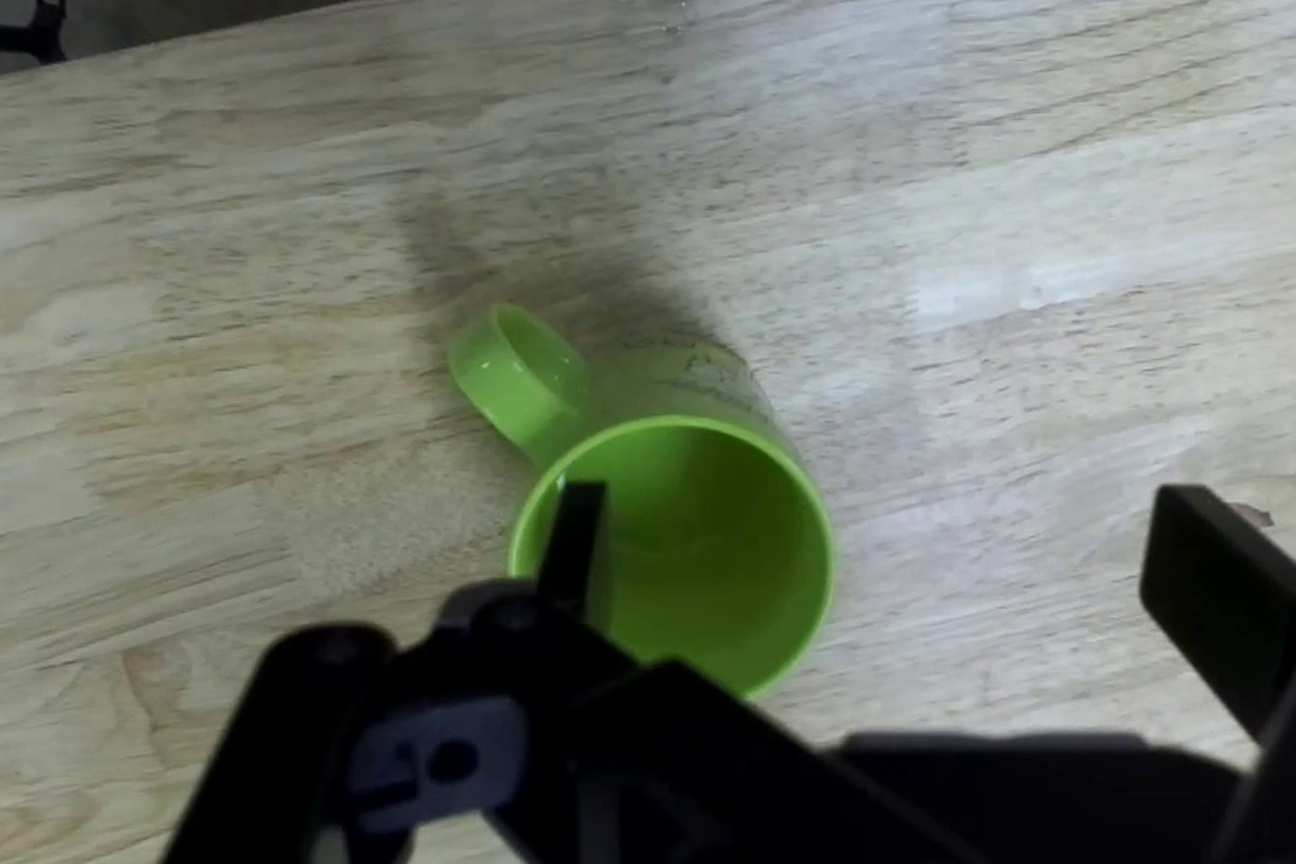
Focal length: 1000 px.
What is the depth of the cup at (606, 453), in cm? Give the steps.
Real span ≈ 12.0 cm
Edges: (451, 349), (829, 602)
Span in the image = √((829 - 451)² + (602 - 349)²) = 455 px
Depth = focal length × real span / span in the image = 1000 × 12.0 / 455 = 26.4 cm
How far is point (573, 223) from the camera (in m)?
0.323
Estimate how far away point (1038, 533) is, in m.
0.369
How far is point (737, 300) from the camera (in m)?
0.335
